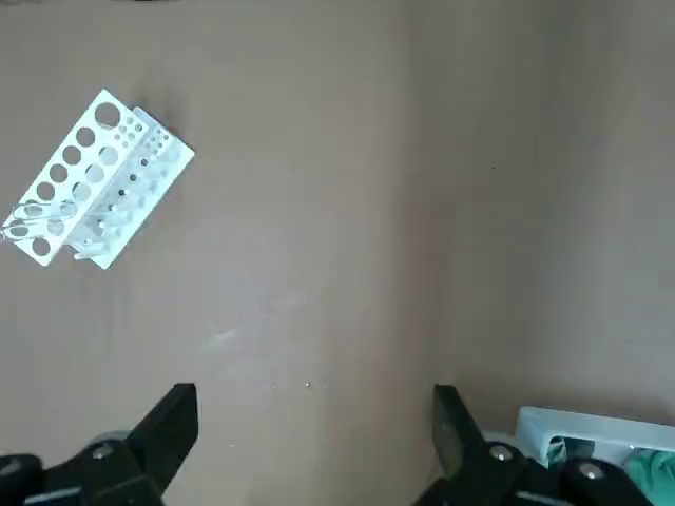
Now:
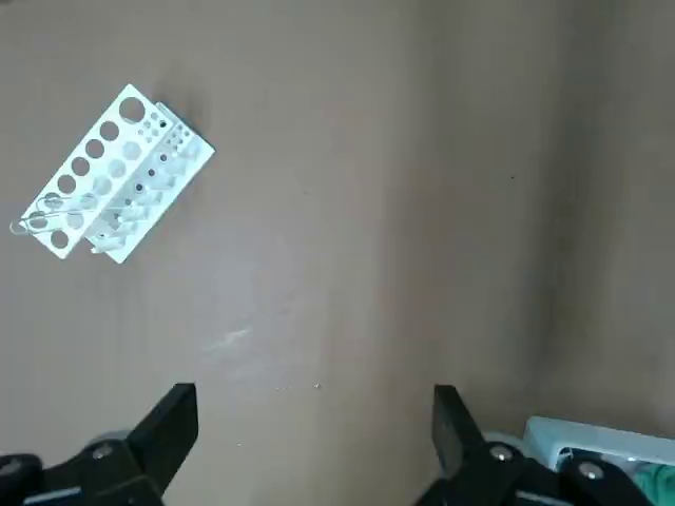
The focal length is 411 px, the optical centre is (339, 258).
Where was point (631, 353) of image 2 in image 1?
[620, 340]
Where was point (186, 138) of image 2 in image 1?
[165, 142]
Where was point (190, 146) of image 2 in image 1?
[170, 149]
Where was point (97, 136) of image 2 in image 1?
[74, 142]
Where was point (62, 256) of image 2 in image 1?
[45, 263]
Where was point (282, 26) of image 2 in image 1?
[256, 26]
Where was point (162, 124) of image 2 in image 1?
[139, 129]
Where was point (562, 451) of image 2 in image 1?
[553, 440]
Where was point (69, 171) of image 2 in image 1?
[47, 178]
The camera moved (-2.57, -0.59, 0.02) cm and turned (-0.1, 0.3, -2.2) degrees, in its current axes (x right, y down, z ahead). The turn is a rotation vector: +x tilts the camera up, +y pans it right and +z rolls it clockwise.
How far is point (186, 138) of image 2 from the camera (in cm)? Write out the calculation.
In image 1: (165, 142)
Lens distortion: small
Without the rotation = (165, 142) rotated by (0.1, -0.3, 2.2) degrees = (167, 134)
Parallax in x = 167 - 186 = -19 px
Pixels from centre = 167 - 339 = -172 px
Depth = (focal length * move right - pixels from centre * move ahead) / parallax = (411 * (-2.57) - (-172) * 0.02) / (-19) = (-1056.27 - (-3.44)) / (-19) = -1052.83 / (-19) = 55.4 cm
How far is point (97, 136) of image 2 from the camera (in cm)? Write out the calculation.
In image 1: (74, 142)
Lens distortion: small
Without the rotation = (74, 142) rotated by (0.1, -0.3, 2.2) degrees = (75, 131)
Parallax in x = 75 - 97 = -22 px
Pixels from centre = 75 - 339 = -264 px
Depth = (focal length * move right - pixels from centre * move ahead) / parallax = (411 * (-2.57) - (-264) * 0.02) / (-22) = (-1056.27 - (-5.28)) / (-22) = -1050.99 / (-22) = 47.8 cm
